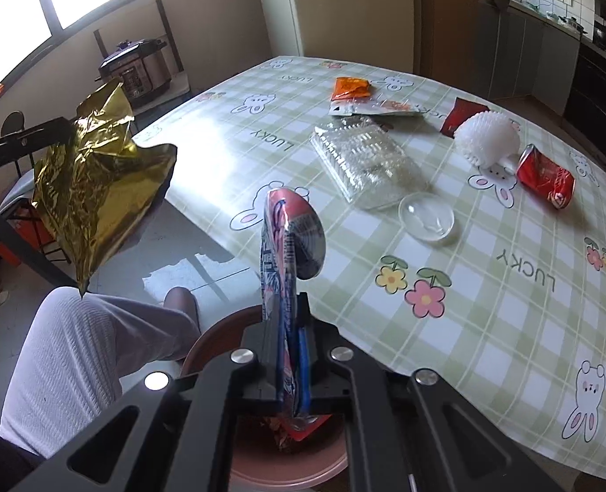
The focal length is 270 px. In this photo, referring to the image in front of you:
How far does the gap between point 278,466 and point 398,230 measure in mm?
364

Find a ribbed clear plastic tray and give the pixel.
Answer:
(369,165)

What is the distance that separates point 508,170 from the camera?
0.32 meters

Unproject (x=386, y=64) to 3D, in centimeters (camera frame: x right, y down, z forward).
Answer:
(32.1, -67.1, 81.5)

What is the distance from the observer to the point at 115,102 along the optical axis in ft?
0.44

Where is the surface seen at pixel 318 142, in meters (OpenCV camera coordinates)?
(0.023, -0.151, 0.378)

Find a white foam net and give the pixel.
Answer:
(488, 136)

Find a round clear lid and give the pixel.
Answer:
(427,217)

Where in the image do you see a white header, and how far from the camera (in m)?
(376, 107), 0.407 m

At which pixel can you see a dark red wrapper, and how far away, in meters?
(462, 114), 0.382 meters

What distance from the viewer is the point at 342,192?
0.32 metres

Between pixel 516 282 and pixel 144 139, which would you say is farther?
pixel 144 139

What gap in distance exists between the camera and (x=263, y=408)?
0.206 ft

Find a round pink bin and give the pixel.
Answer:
[287, 473]

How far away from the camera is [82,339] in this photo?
0.813ft

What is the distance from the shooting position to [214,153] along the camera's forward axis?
1.365ft

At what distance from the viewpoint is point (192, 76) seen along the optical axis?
1110mm

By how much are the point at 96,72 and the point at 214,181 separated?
1242 millimetres

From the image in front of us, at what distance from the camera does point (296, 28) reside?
0.66 m

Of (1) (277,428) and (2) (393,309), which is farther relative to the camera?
(1) (277,428)

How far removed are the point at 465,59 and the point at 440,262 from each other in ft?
3.83

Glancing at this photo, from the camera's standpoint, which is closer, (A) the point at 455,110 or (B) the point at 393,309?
(B) the point at 393,309

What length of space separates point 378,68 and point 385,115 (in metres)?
0.27
